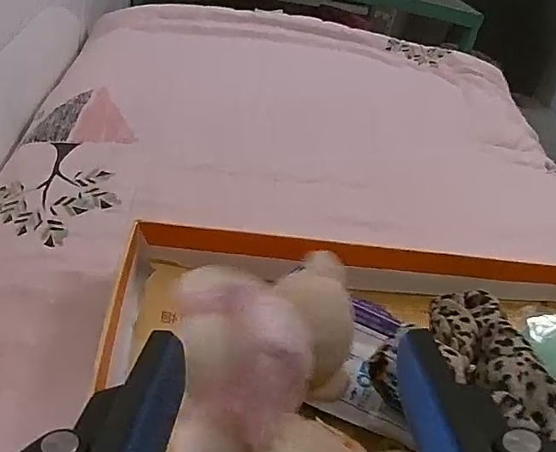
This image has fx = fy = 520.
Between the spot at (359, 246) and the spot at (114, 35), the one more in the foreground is the spot at (359, 246).
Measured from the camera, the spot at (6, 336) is 22.8 centimeters away.
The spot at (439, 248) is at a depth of 34.8 centimeters.
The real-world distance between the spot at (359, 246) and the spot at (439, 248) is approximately 9.8 centimeters.
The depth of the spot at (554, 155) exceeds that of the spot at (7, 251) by 162.1 centimeters.
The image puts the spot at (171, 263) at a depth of 27.3 centimeters.
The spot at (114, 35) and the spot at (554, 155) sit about 187.1 centimeters from each other.
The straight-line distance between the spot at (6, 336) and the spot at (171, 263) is 9.6 centimeters.
